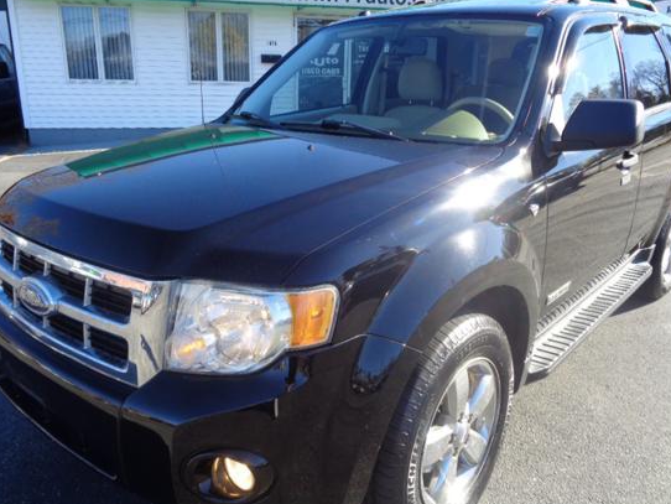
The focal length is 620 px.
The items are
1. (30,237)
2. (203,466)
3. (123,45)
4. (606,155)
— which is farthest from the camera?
(123,45)

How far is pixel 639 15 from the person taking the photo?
12.2ft

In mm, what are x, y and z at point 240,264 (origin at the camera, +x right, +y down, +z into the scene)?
(-259, 34, 1686)

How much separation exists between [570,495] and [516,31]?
6.77 feet

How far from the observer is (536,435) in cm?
297

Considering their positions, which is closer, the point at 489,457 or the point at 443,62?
the point at 489,457

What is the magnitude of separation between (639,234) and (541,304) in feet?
5.26

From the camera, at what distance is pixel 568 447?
9.41 ft

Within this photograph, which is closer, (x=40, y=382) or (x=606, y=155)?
(x=40, y=382)

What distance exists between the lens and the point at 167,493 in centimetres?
172

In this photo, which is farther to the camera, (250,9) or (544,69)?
(250,9)

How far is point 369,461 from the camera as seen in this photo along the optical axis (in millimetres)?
1799

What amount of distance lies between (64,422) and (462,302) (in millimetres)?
1319

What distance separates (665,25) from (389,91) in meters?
2.21

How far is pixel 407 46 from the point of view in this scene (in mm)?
3297

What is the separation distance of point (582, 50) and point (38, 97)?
41.9 ft

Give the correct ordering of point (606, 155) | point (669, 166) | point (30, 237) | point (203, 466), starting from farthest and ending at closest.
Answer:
point (669, 166) → point (606, 155) → point (30, 237) → point (203, 466)

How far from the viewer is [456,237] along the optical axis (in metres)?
2.01

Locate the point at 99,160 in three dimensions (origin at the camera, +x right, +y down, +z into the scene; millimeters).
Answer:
(-998, -387, 2614)

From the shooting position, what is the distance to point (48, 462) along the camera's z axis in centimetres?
265

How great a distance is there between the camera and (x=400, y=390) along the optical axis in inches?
71.5

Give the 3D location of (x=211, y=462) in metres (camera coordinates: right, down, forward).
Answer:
(-0.35, 0.59, 1.71)

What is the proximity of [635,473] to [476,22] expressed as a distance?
2208 mm
